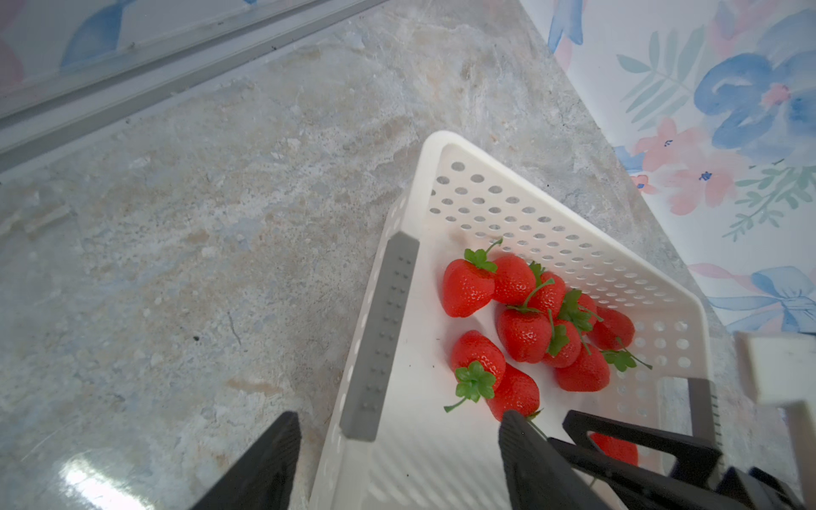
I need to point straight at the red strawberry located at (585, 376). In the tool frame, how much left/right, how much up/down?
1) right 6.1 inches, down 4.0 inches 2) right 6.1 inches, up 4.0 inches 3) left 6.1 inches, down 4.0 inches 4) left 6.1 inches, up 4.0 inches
1)
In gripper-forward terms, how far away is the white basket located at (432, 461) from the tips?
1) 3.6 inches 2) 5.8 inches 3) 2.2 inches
3)
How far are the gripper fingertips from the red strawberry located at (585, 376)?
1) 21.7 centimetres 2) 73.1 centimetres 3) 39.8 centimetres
1)
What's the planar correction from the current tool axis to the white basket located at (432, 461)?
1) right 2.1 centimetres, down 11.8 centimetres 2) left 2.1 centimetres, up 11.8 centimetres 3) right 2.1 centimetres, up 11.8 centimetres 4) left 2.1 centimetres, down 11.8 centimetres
1)
